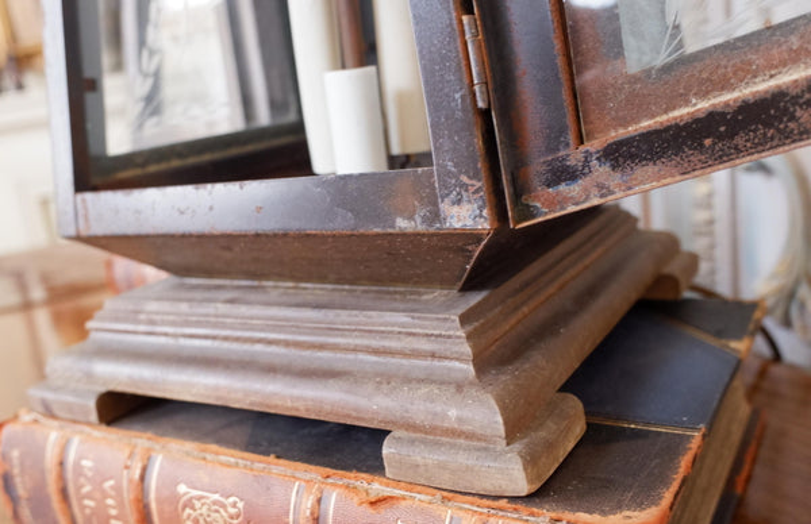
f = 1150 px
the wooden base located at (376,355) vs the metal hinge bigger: The wooden base
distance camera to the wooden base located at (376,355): 0.515 m
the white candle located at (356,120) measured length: 0.049 m
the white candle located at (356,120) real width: 0.024 m
